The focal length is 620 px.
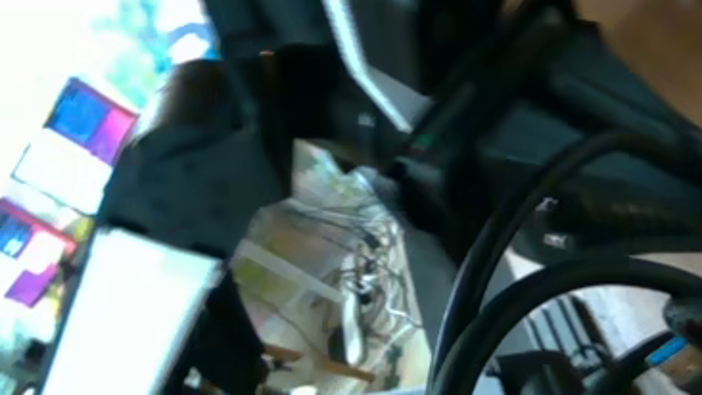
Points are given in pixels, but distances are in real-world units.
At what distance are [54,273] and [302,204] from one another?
3.289 ft

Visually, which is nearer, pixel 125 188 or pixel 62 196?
pixel 125 188

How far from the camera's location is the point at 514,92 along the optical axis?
0.189 m

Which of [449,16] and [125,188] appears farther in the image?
[125,188]

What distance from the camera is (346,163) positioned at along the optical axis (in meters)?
0.263

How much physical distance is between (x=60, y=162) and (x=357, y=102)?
2.470 meters

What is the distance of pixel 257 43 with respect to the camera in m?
0.252

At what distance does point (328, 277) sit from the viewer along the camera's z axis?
9.612 ft

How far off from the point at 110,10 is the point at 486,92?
235.0cm

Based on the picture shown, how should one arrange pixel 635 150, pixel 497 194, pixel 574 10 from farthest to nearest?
pixel 574 10 → pixel 497 194 → pixel 635 150

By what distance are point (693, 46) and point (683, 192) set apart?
25.67 inches

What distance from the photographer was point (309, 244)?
286.8 cm

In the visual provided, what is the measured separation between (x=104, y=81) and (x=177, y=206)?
7.555 ft

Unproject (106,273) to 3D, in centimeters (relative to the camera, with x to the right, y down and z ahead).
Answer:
(-11.0, 3.5, 30.2)

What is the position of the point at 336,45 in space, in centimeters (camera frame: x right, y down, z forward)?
(-0.5, -5.8, 24.5)

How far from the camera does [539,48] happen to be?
7.58 inches

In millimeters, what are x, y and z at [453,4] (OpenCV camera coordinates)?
(27, -50, 164)

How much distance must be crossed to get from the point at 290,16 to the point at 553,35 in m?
0.098

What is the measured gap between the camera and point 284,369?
2.242m

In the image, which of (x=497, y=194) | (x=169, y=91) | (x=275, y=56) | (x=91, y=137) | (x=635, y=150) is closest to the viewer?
(x=635, y=150)

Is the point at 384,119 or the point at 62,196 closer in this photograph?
the point at 384,119

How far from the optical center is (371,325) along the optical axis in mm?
2535

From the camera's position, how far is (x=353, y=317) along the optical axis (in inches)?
103.80
